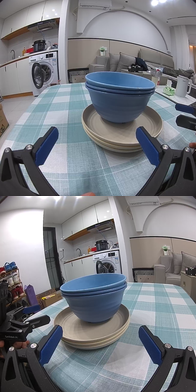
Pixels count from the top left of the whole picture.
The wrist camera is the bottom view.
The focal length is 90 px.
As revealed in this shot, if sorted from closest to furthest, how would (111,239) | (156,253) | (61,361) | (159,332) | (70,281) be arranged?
(61,361) → (159,332) → (70,281) → (156,253) → (111,239)

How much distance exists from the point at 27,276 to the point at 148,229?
2783 mm

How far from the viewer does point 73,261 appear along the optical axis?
2461mm

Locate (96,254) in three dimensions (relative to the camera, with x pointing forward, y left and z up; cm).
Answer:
(194.9, 3.3, 90.3)

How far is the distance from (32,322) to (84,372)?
0.133 meters

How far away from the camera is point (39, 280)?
1559 millimetres

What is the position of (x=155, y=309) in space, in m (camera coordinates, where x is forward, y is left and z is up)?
(0.271, -0.197, -0.049)

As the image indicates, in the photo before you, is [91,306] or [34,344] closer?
[34,344]

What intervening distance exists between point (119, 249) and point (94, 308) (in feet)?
5.809

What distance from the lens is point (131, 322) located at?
23.3 cm

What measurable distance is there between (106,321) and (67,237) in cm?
303.9

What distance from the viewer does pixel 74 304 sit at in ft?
0.602

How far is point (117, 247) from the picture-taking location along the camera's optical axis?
1729 millimetres

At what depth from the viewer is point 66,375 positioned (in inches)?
4.25

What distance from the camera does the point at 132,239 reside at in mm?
1845

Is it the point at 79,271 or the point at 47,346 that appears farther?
the point at 79,271

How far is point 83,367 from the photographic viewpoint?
0.125 metres
